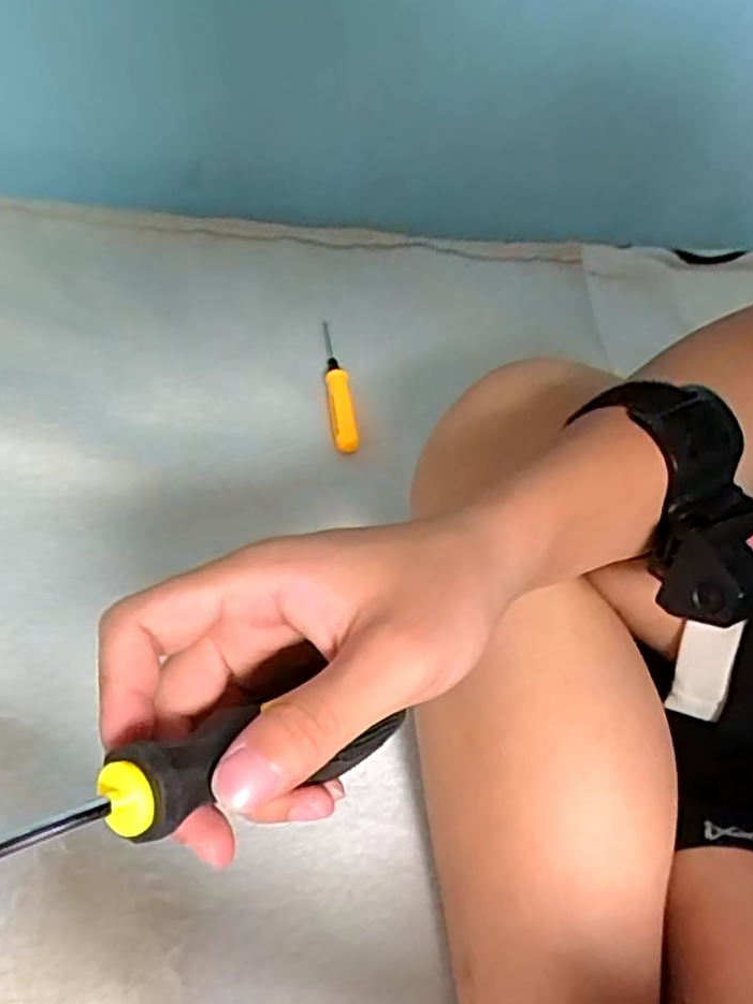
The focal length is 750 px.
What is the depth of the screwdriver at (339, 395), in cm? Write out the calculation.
Edges: (323, 321), (349, 454)
Real size across the line of sight ≈ 9.8 cm
Apparent size = sqrt((349 - 323)^2 + (454 - 321)^2) = 136 px
Depth = focal length * real size / apparent size = 750 * 9.8 / 136 = 54.0 cm
